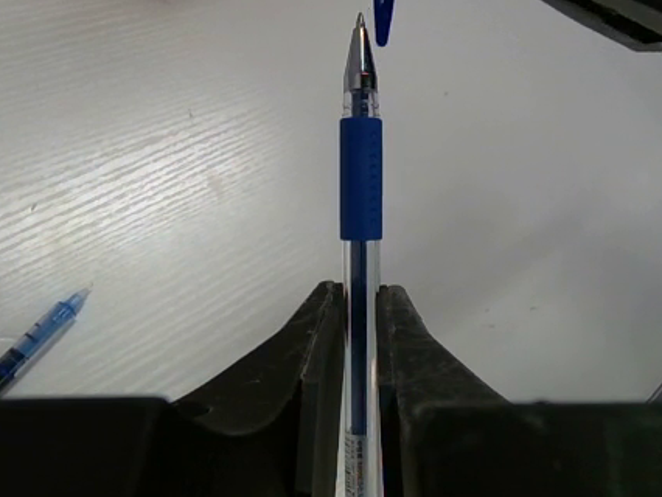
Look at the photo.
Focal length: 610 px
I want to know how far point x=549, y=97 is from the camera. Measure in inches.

It's 16.8 inches away.

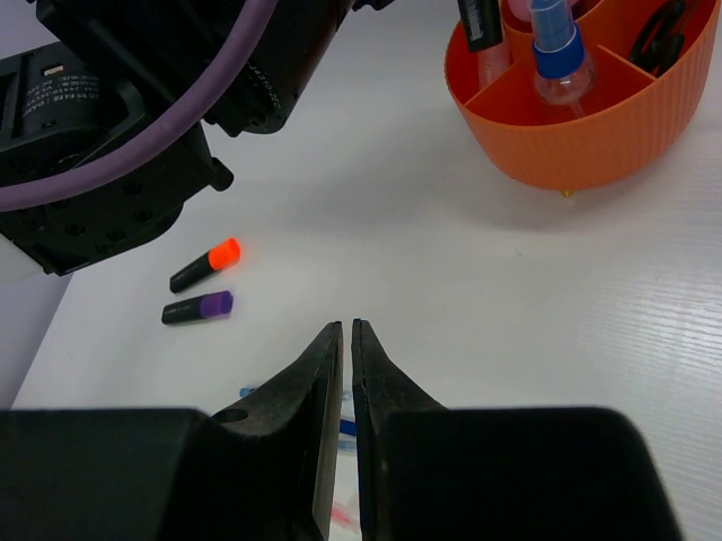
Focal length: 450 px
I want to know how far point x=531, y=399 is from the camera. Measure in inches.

It's 11.2 inches away.

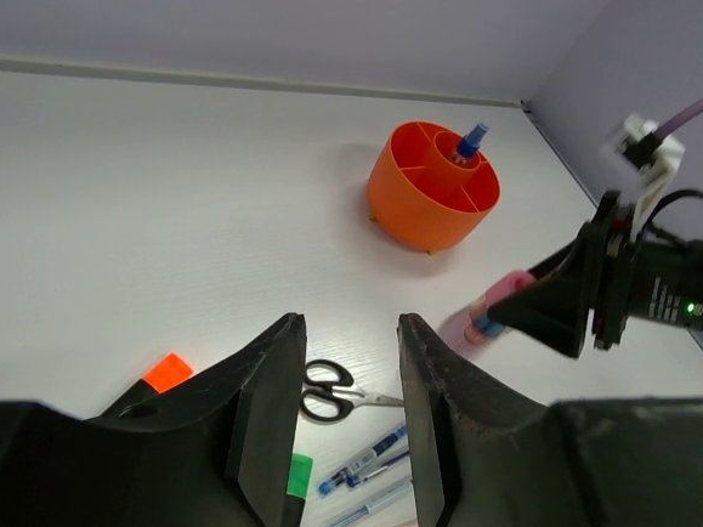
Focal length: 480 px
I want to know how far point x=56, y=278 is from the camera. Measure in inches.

It's 16.2 inches away.

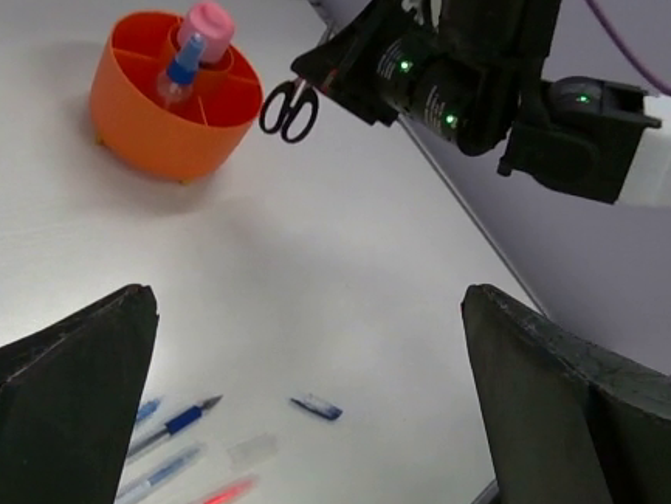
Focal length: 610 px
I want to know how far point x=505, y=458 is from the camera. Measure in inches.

It's 4.6 inches away.

